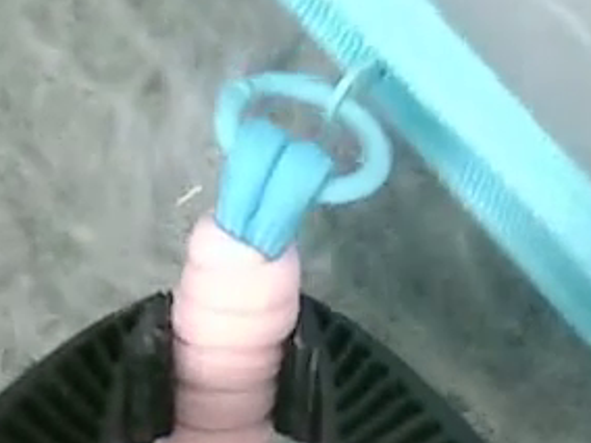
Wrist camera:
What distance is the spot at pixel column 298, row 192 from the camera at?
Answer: About 4.7 in.
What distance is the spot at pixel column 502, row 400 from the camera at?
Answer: About 6.9 in.
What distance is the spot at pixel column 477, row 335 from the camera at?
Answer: About 6.8 in.
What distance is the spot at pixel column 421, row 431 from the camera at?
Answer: About 4.2 in.
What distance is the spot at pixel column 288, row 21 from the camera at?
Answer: About 6.4 in.
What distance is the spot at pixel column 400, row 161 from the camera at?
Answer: About 6.6 in.
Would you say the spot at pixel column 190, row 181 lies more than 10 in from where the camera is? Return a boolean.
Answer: False
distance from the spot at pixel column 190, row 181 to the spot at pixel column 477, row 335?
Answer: About 2.3 in.
